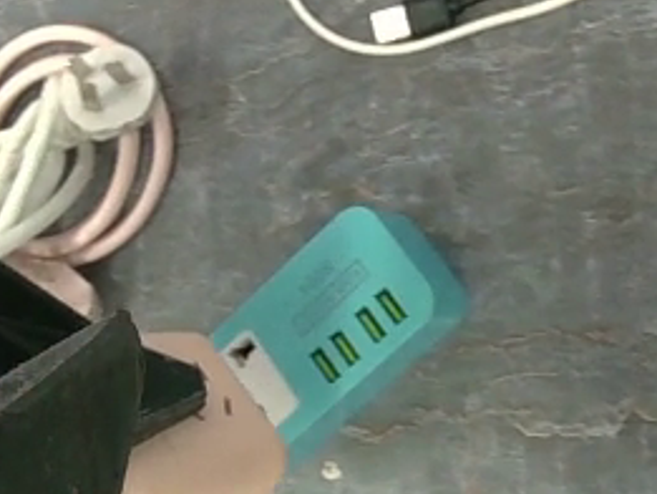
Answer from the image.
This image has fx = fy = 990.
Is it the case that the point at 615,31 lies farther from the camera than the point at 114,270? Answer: Nope
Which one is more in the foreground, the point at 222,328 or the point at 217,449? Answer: The point at 217,449
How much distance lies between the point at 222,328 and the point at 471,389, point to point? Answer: Roughly 90 millimeters
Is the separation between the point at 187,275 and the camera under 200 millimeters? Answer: Nope
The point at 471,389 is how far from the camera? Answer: Roughly 342 millimeters
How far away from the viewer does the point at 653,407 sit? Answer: Roughly 313 millimeters
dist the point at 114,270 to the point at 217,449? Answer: Roughly 165 millimeters
